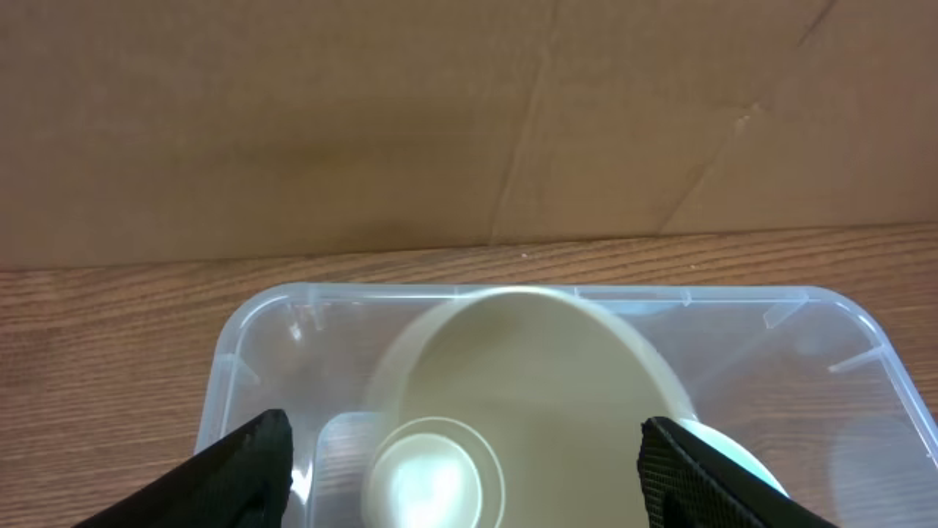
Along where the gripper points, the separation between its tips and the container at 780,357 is 4.8 inches.
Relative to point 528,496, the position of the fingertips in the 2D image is higher.
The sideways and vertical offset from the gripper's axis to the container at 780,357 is 6.2 inches to the right and 2.9 inches down.
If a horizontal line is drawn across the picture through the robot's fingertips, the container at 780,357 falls above it.
